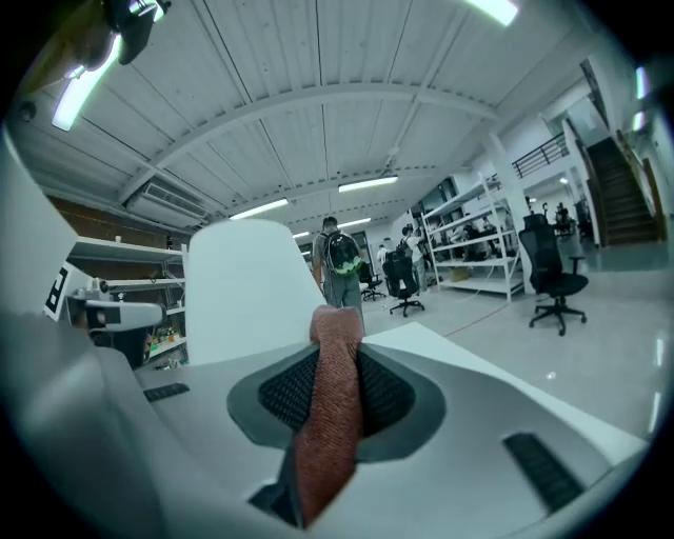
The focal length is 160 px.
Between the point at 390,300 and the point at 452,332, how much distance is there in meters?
2.135

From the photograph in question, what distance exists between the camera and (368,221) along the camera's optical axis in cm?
528.4

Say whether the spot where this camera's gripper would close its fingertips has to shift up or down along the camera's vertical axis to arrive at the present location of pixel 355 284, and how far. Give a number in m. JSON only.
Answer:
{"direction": "down", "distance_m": 0.149}

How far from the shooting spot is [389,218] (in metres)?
5.228

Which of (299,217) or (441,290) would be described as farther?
(299,217)

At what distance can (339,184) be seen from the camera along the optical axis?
272.9 cm

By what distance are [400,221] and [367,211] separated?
52.53 inches

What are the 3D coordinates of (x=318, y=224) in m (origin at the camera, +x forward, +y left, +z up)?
(5.086, 0.663, 1.372)

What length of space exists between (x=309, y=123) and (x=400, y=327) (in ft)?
7.780

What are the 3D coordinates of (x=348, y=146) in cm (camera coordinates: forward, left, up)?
(217.4, -14.7, 190.3)

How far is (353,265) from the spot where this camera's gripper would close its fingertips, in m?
1.388

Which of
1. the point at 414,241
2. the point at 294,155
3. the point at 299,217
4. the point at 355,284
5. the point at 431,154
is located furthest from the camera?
the point at 299,217

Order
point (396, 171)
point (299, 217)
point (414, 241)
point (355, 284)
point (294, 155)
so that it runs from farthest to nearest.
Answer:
point (299, 217) > point (414, 241) > point (396, 171) > point (294, 155) > point (355, 284)

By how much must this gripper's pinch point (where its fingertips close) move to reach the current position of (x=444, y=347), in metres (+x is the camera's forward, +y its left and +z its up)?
(0.292, -0.328, -0.194)

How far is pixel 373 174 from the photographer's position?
10.142 ft

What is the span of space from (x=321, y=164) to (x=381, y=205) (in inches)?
110.77

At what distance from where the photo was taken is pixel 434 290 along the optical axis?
11.655ft

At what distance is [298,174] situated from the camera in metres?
2.638

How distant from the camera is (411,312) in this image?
2707mm

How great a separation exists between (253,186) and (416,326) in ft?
10.867

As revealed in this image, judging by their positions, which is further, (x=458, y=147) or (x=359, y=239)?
(x=359, y=239)

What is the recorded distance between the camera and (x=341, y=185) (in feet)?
8.900

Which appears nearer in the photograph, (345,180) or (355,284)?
(355,284)

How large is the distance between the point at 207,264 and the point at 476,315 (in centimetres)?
267.5

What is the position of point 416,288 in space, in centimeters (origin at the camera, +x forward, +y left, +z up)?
(256.1, -133.5, -38.6)

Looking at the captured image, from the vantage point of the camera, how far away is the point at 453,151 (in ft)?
7.863

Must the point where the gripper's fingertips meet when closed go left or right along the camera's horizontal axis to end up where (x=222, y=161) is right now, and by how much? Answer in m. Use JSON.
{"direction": "left", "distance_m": 1.680}
